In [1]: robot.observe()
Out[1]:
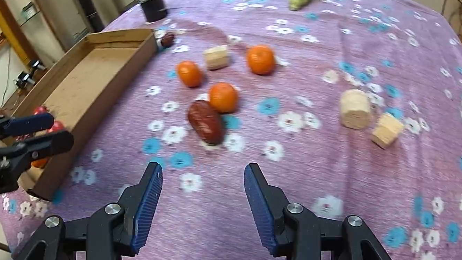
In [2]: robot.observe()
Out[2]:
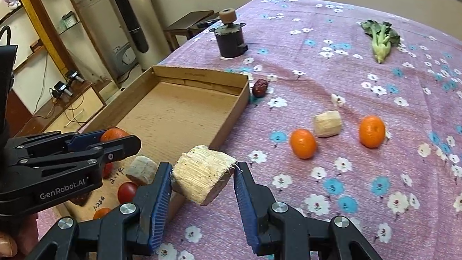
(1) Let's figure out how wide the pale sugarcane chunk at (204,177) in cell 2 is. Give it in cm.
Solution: 2.9 cm, roughly.
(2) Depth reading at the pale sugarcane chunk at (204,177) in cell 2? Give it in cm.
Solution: Depth: 10.5 cm.
